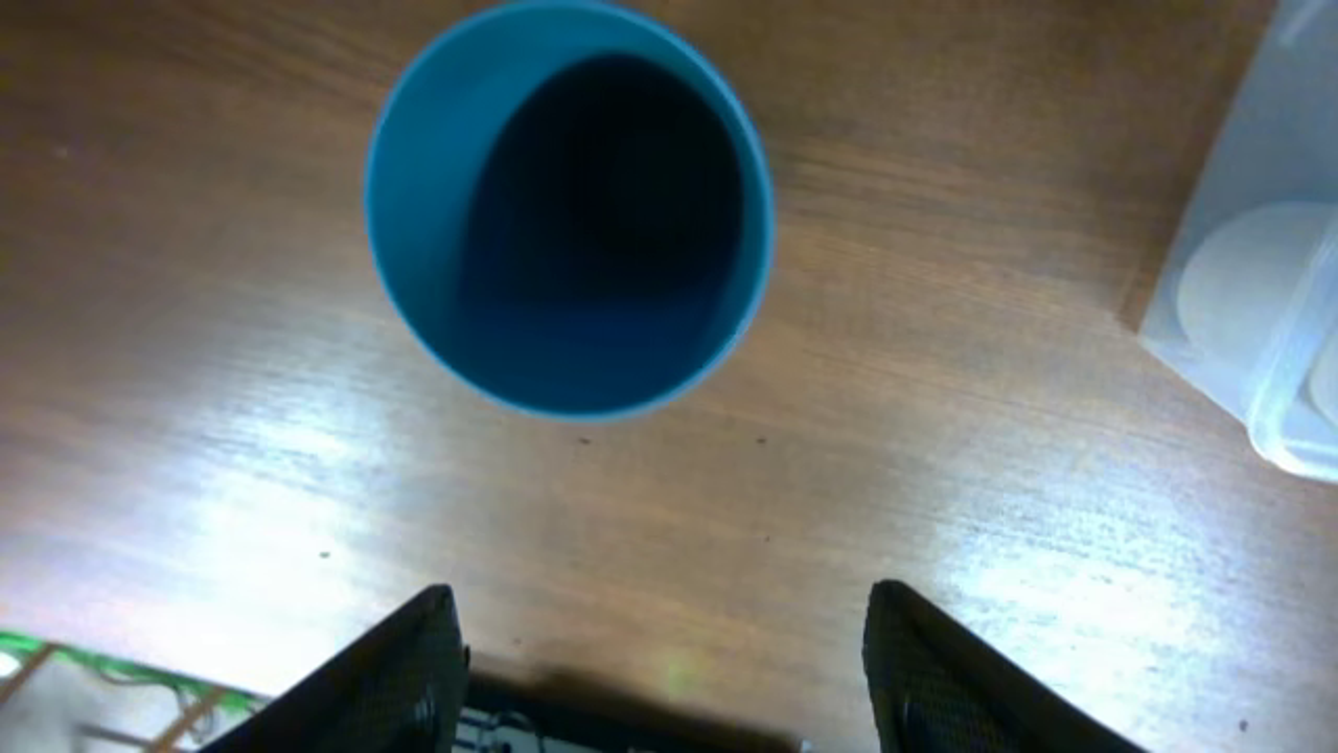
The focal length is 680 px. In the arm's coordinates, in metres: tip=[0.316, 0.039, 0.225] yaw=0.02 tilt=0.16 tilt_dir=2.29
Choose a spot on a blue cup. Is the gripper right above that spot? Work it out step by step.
Blue cup: pixel (573, 216)
Going straight down, the gripper lands at: (722, 285)
Gap right in the image ≈ -0.065 m
Gap up in the image ≈ 0.032 m
Image right, in the arm's axes = (cos(yaw), sin(yaw)) = (cos(0.02), sin(0.02)) = (1.000, 0.020)
Image up, in the arm's axes = (-sin(yaw), cos(yaw)) = (-0.020, 1.000)
Move = gap right * image right + gap up * image up = -0.065 * (1.000, 0.020) + 0.032 * (-0.020, 1.000) = (-0.066, 0.031) m
Goal = tip + move = (0.316, 0.039) + (-0.066, 0.031) = (0.250, 0.070) m
Length of the move = sqrt((-0.066)^2 + 0.031^2) = 0.073 m
Lined up (within 0.02 m)? 0.073 >= 0.02, so no
